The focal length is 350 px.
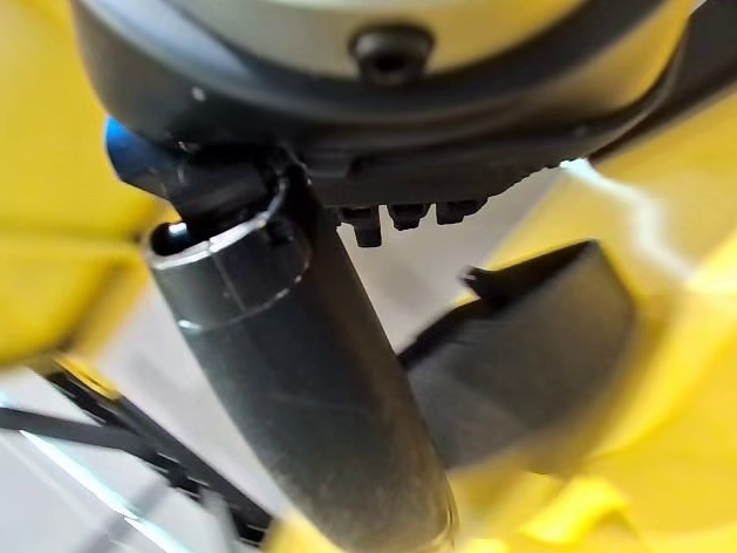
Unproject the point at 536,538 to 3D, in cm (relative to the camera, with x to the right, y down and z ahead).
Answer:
(6.8, 10.7, 14.2)

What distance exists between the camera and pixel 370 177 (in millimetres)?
66

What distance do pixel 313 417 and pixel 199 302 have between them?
0.106 feet

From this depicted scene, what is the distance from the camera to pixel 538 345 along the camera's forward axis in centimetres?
15.5

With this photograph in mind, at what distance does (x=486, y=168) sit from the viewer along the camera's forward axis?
0.06m

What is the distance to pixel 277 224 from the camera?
0.06 meters

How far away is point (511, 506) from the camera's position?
15.6 cm

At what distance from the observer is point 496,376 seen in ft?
0.51

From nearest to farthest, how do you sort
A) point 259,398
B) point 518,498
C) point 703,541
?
point 259,398 < point 703,541 < point 518,498

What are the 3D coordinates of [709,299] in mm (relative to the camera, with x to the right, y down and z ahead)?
(152, 10, 158)

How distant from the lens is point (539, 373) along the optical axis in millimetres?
153

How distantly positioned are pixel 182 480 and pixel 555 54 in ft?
2.29

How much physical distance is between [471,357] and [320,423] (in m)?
0.10

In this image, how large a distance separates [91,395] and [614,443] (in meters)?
0.67

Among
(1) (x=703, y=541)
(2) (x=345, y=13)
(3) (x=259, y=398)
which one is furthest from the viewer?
(1) (x=703, y=541)

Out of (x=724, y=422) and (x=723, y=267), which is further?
(x=723, y=267)

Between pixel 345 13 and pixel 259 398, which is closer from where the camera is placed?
pixel 345 13

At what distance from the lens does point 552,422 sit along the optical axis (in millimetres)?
149

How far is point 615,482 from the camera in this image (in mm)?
134

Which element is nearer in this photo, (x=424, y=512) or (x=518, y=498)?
(x=424, y=512)

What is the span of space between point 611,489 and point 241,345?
0.15m

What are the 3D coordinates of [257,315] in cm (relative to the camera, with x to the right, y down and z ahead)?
(-2.1, 0.7, 6.5)

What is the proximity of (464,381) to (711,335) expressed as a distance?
101 millimetres
